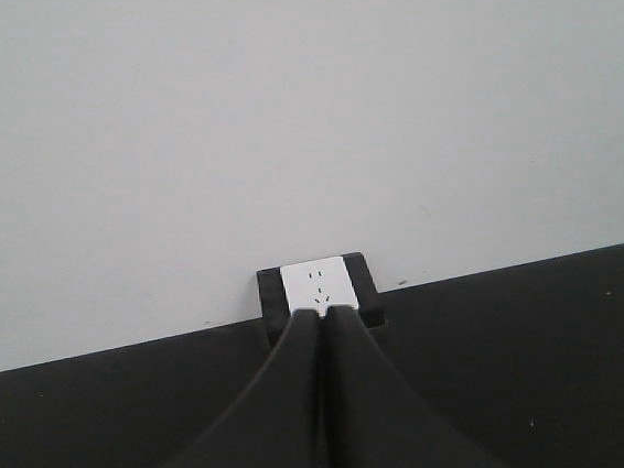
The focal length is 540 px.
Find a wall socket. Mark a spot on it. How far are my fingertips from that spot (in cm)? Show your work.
Where the fingertips would meet: at (322, 343), depth ~ 12.0 cm
Wall socket: at (318, 285), depth ~ 69.4 cm
Ahead = object depth - fingertip depth = 69.4 - 12.0 = 57.4 cm
Right of the fingertips ~ -0.4 cm
Down from the fingertips ~ 6.9 cm
Total distance = sqrt(ahead**2 + right**2 + down**2) = sqrt(57.4**2 + (-0.4)**2 + 6.9**2) = 57.8 cm
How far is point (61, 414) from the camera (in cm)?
59.1
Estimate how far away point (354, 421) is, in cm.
7.6
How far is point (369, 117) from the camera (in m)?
0.704
